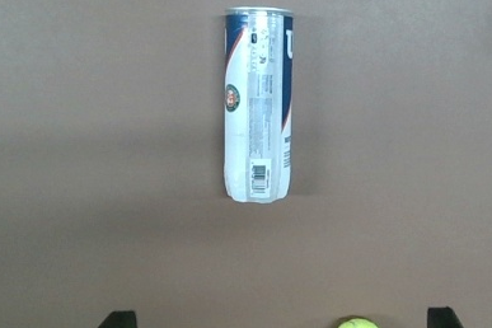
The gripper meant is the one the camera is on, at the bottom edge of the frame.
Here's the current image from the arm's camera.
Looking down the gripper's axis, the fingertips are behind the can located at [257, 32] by 34.4 cm.
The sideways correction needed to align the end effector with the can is 4.4 cm to the left.
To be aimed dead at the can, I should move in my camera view up.
